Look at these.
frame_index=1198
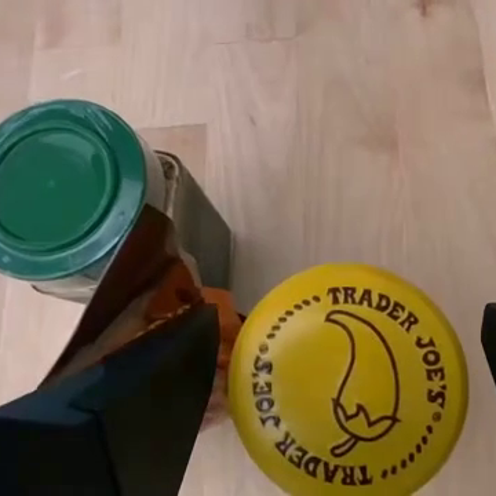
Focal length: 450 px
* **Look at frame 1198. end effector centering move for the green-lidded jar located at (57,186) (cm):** left: 7; up: 4
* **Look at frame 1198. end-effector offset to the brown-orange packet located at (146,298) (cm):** left: 5; up: 1; back: 1
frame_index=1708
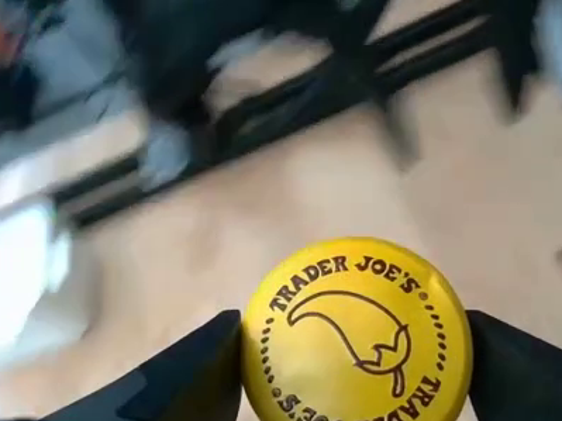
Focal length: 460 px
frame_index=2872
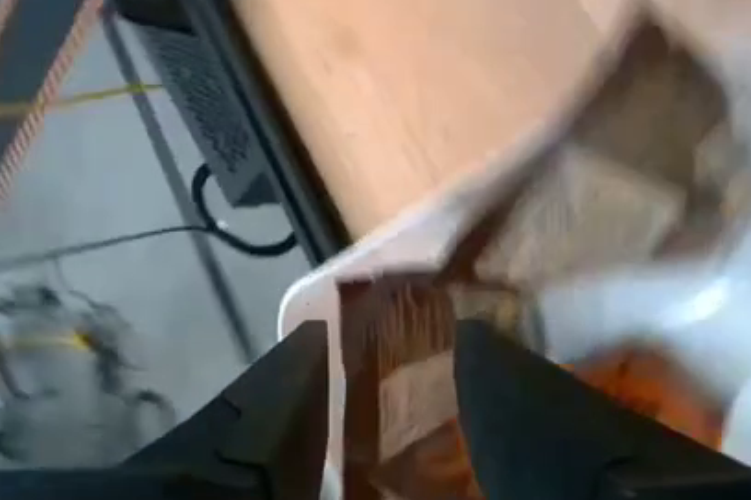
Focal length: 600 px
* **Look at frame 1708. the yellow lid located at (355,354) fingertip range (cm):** 2
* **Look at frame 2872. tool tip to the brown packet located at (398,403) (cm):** 9
